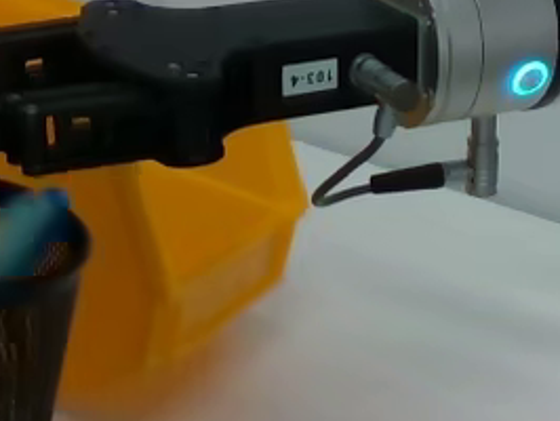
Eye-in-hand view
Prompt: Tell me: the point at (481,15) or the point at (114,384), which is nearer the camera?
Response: the point at (481,15)

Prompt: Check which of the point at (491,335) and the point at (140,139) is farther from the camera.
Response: the point at (491,335)

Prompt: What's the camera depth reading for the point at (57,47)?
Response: about 36.0 centimeters

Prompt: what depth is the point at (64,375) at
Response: about 48.8 centimeters

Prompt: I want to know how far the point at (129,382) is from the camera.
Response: about 47.7 centimeters

